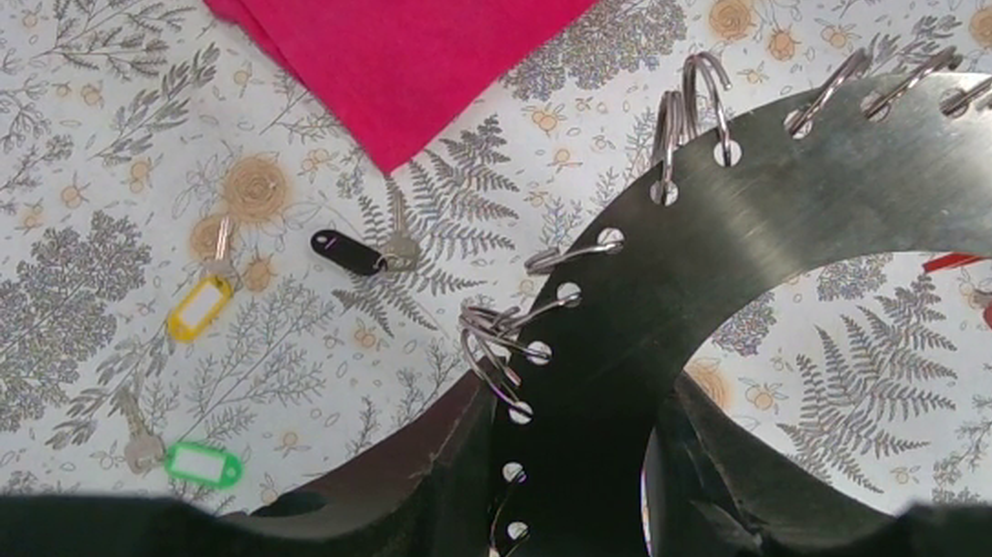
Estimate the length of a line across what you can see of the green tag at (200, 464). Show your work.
True size ~ 4.9 cm
Endpoints: (167, 456), (242, 474)
Size in the image = sqrt((242 - 167)**2 + (474 - 456)**2) = 77 px
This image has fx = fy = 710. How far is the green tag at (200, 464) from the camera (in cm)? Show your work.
Depth = focal length * true size / size in the image = 710 * 4.9 / 77 = 45.2 cm
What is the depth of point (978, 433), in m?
0.450
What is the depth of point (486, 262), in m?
0.457
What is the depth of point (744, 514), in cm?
7.0
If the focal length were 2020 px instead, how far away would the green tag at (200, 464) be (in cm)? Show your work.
Depth = focal length * true size / size in the image = 2020 * 4.9 / 77 = 128.5 cm
